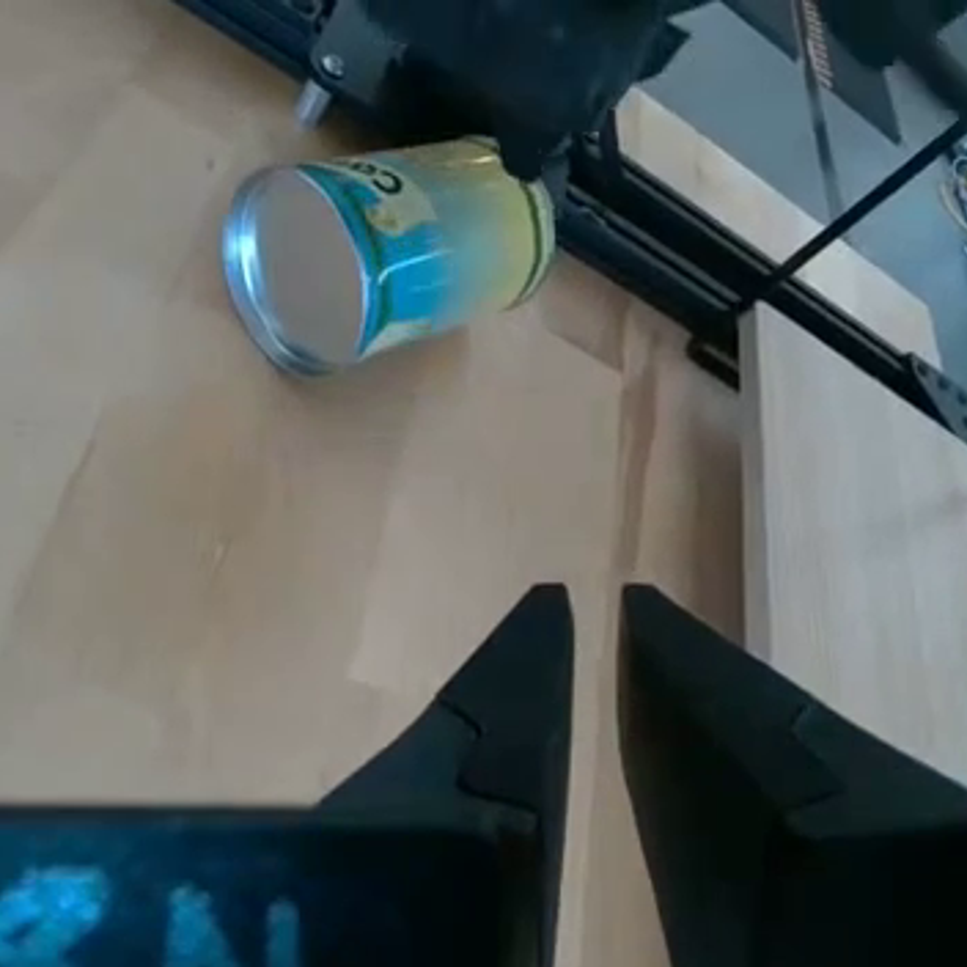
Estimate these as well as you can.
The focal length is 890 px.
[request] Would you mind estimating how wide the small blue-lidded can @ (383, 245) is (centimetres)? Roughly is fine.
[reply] I'd put it at 6 centimeters.
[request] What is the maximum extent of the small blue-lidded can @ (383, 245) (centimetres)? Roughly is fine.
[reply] That's around 12 centimeters.
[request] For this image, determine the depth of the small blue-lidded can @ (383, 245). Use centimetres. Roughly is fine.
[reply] That's 27 centimeters.
